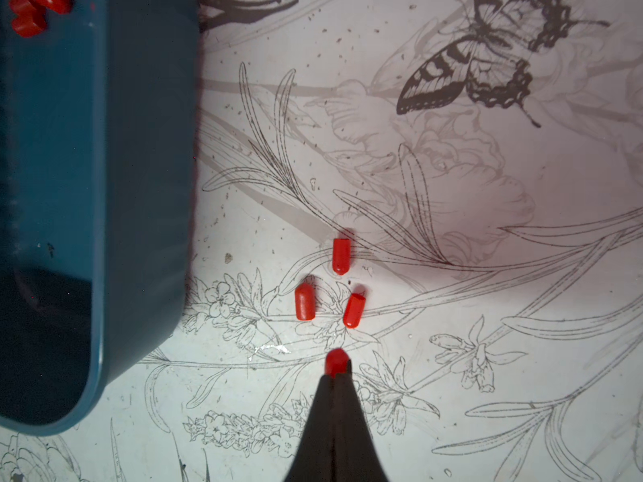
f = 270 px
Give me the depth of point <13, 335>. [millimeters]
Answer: 188 millimeters
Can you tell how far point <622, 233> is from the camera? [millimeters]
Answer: 119 millimeters
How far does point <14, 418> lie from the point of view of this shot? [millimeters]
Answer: 135 millimeters
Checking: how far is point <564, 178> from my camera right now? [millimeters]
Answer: 122 millimeters
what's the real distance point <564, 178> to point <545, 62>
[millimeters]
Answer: 51 millimeters
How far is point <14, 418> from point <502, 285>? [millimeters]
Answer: 243 millimeters
